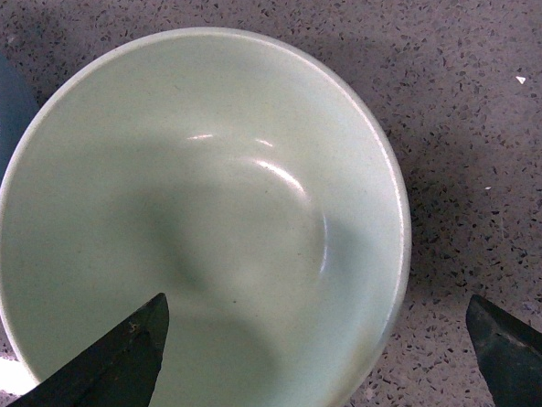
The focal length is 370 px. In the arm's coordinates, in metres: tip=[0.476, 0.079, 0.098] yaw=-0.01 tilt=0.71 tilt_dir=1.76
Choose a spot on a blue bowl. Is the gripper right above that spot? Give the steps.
Blue bowl: pixel (12, 107)
Spot straight below the gripper: (318, 297)
Gap right in the picture ≈ -0.107 m
Gap up in the picture ≈ 0.067 m
Picture right, in the arm's axes = (cos(yaw), sin(yaw)) = (cos(-0.01), sin(-0.01)) = (1.000, -0.010)
Picture up, in the arm's axes = (-sin(yaw), cos(yaw)) = (0.010, 1.000)
Move = gap right * picture right + gap up * picture up = -0.107 * (1.000, -0.010) + 0.067 * (0.010, 1.000) = (-0.106, 0.068) m
Goal = tip + move = (0.476, 0.079) + (-0.106, 0.068) = (0.370, 0.147) m
Length of the move = sqrt((-0.106)^2 + 0.068^2) = 0.126 m
Lined up (within 0.02 m)? 0.126 >= 0.02, so no
